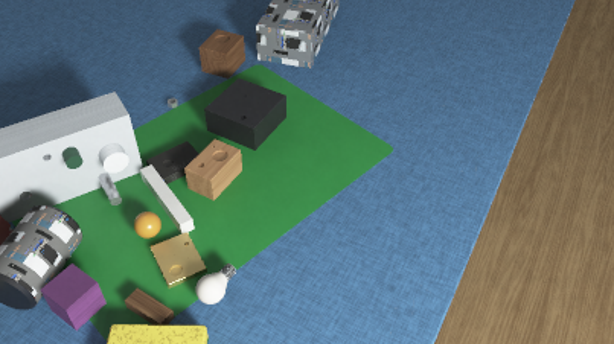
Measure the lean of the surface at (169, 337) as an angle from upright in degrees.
~90 deg
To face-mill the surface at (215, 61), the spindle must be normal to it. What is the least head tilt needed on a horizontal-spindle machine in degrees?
~0 deg
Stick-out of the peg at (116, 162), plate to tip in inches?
~1 inch
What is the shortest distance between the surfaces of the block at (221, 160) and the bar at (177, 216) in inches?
~1 inch
